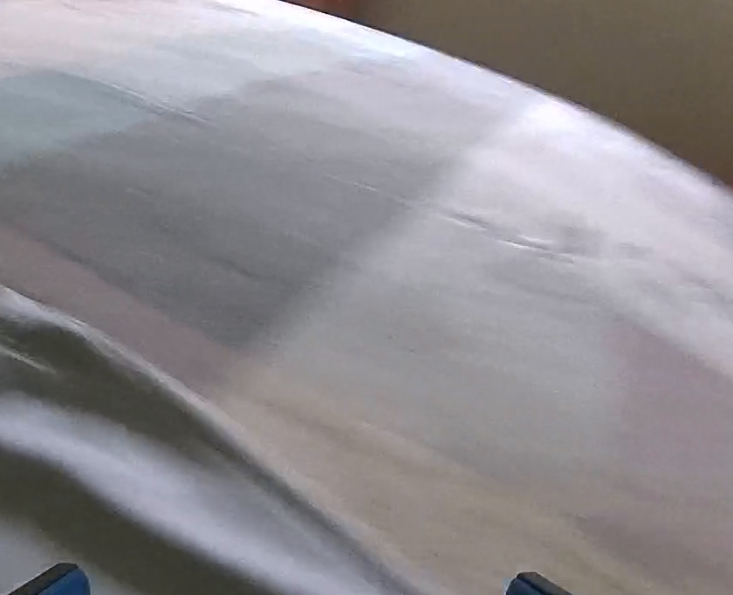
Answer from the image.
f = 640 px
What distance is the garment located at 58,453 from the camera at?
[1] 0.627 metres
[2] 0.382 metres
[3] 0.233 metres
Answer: [3]
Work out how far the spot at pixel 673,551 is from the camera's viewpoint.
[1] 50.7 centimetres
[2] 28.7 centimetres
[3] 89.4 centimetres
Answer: [2]
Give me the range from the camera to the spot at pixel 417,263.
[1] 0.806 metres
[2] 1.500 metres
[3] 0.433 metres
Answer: [3]
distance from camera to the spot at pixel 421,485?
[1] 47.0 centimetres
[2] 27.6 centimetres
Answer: [2]
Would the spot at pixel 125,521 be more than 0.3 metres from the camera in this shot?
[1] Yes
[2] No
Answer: [2]
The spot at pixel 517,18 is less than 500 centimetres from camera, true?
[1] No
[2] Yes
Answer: [2]
